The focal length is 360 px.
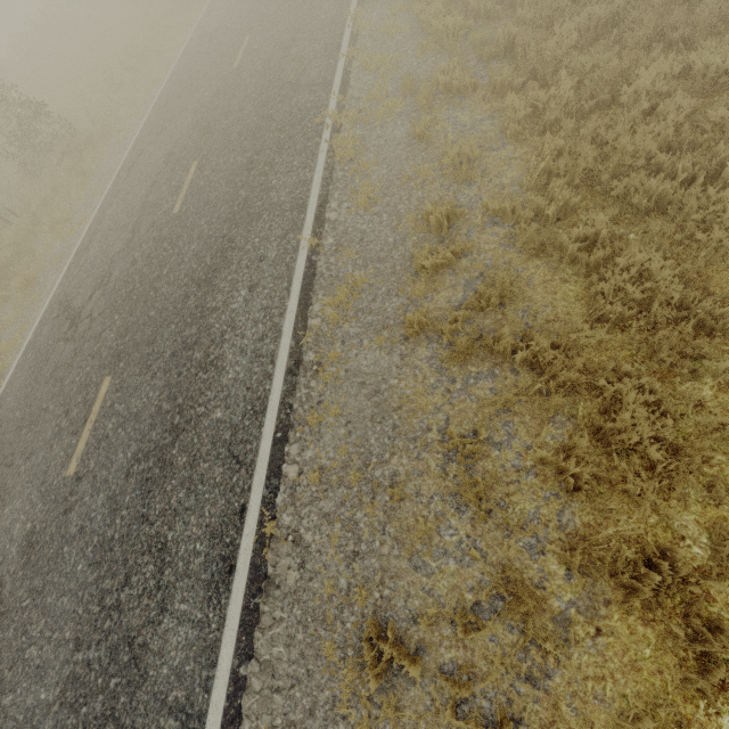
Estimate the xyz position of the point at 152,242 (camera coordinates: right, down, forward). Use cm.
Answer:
(-480, -277, 823)

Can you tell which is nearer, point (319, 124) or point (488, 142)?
point (488, 142)

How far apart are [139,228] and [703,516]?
11.1 meters

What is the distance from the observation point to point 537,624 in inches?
124

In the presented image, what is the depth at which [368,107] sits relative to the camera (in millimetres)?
7969

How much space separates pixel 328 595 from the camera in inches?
161

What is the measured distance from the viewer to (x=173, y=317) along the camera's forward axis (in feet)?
22.4

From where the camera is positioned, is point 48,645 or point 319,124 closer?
point 48,645

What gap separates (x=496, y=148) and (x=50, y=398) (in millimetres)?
9447

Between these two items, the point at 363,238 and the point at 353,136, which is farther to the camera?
the point at 353,136

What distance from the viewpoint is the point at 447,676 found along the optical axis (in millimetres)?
3471

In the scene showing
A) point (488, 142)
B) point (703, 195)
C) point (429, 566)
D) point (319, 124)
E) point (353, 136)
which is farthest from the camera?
point (319, 124)

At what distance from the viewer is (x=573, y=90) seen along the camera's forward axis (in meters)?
5.54

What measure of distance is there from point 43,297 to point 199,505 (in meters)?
8.46

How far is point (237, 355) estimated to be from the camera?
5906mm

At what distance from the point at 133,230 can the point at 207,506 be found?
730 cm

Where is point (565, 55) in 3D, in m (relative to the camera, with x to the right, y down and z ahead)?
(3.57, -5.49, 6.47)

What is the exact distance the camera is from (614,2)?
6262 millimetres

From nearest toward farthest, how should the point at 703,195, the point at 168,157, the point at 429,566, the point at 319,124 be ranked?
the point at 429,566 < the point at 703,195 < the point at 319,124 < the point at 168,157

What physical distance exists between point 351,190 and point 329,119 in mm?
2332

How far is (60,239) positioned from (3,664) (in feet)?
33.2

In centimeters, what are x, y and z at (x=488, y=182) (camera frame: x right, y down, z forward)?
(199, -293, 588)

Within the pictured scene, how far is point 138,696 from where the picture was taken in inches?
165
